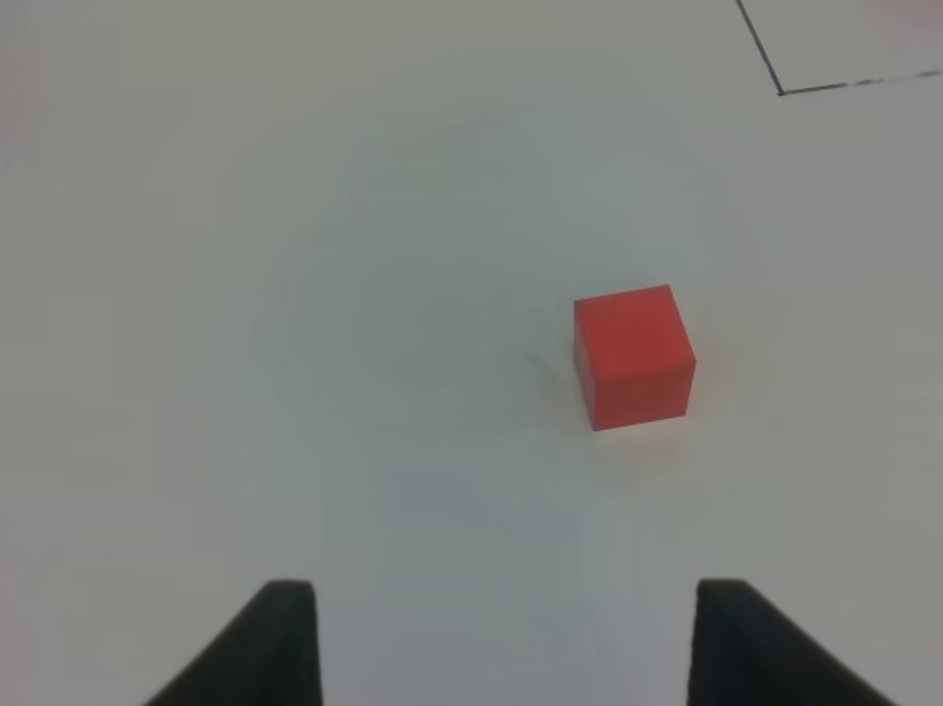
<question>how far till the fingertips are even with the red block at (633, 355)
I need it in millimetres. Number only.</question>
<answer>235</answer>
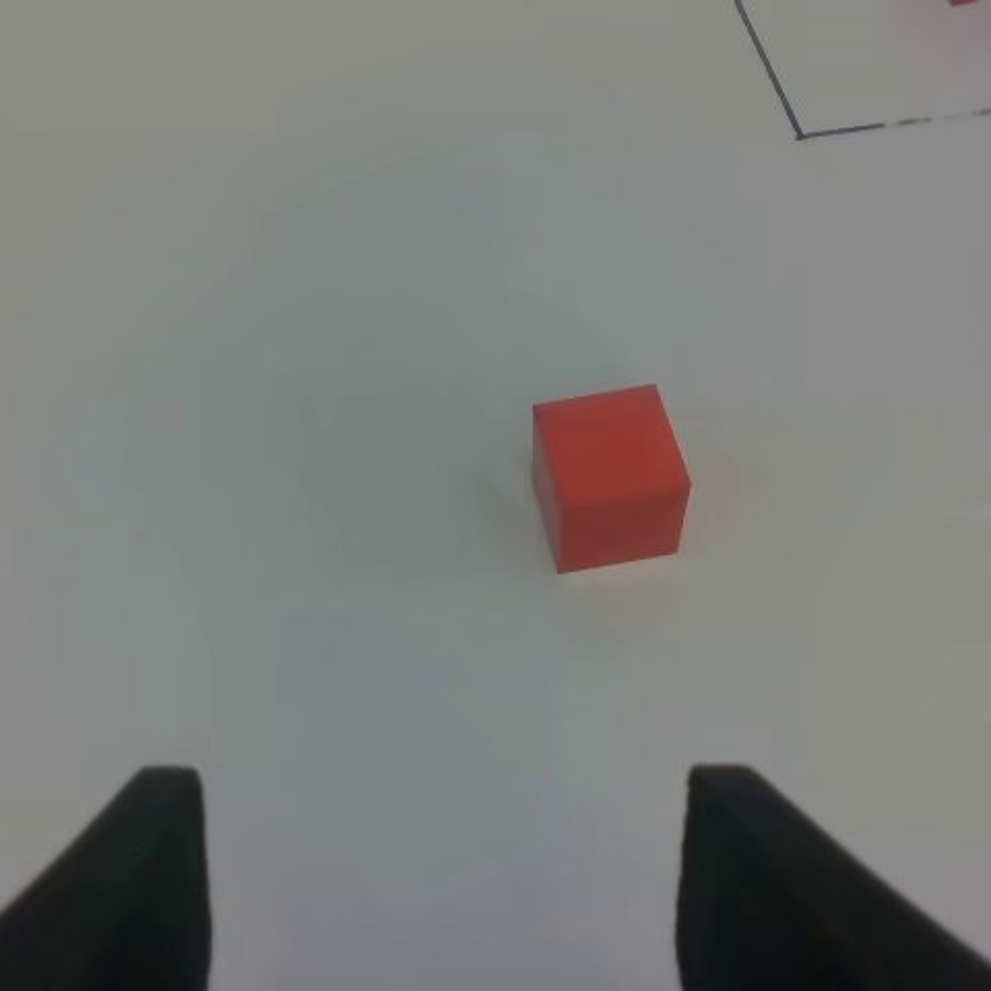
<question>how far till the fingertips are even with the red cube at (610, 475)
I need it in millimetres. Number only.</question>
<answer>235</answer>
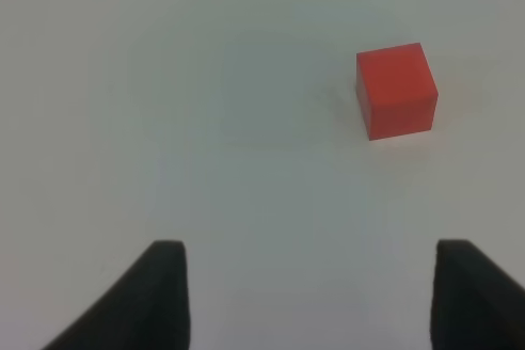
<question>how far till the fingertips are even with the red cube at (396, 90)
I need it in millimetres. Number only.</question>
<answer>234</answer>
